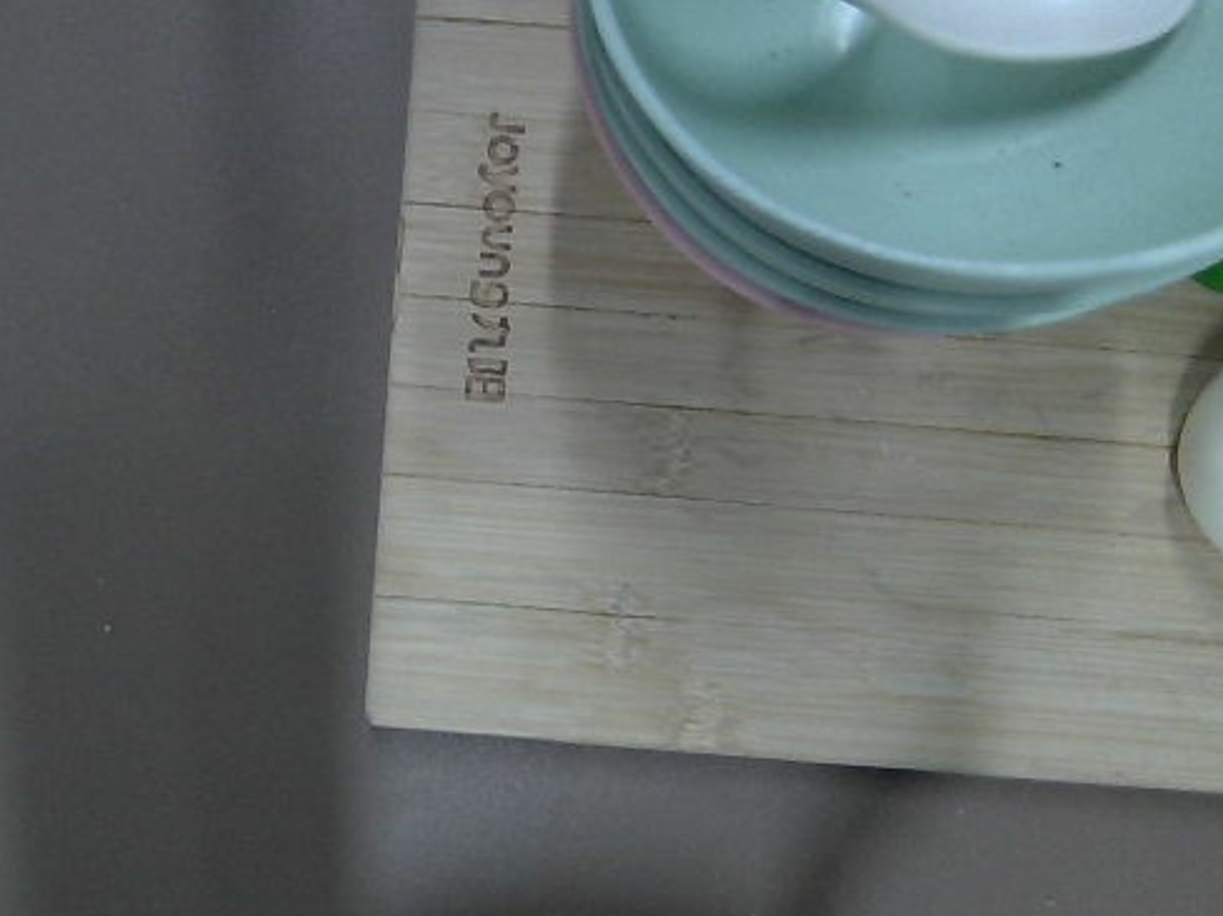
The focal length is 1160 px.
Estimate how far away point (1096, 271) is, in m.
0.163
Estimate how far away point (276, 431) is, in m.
0.300
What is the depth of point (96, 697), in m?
0.305
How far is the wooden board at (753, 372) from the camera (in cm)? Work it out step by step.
Physical span ≈ 19.5 cm
Edges: (395, 345), (1185, 405)
Span in pixels = √((1185 - 395)² + (405 - 345)²) = 792 px
Distance from the camera = focal length × physical span / span in pixels = 1160 × 19.5 / 792 = 28.6 cm
